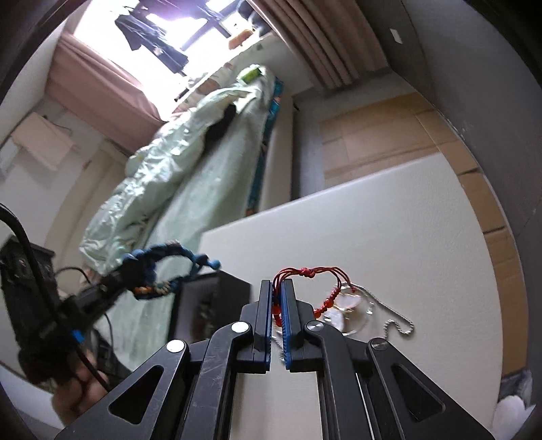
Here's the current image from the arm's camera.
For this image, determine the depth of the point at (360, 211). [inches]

8.9 inches

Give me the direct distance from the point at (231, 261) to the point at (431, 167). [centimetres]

31.1 centimetres

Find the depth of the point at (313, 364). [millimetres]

63 millimetres

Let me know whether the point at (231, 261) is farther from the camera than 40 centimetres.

no

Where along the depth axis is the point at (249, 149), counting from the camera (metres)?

0.646 metres

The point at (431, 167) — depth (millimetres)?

185 millimetres

